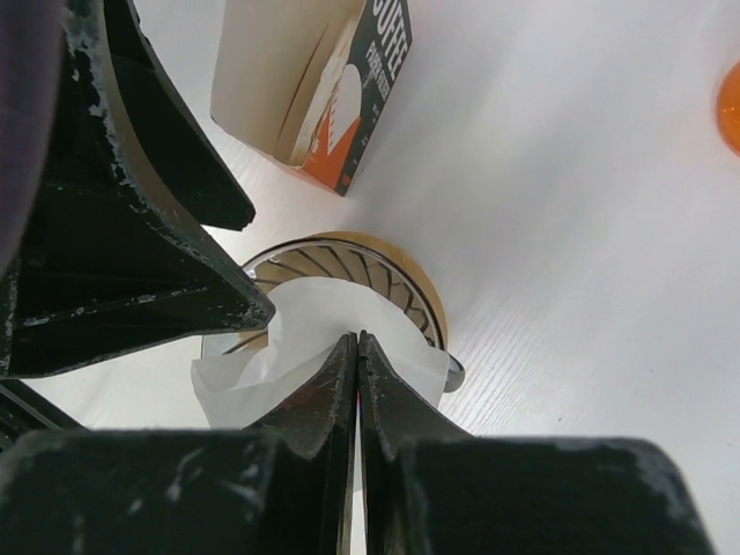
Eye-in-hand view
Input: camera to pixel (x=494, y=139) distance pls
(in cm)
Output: 34.3
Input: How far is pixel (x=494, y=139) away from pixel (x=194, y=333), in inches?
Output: 10.8
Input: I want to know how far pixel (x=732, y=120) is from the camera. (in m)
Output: 0.317
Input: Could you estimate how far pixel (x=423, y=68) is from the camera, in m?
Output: 0.344
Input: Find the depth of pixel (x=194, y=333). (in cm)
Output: 15.2
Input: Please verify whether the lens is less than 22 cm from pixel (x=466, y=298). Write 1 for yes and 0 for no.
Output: 0
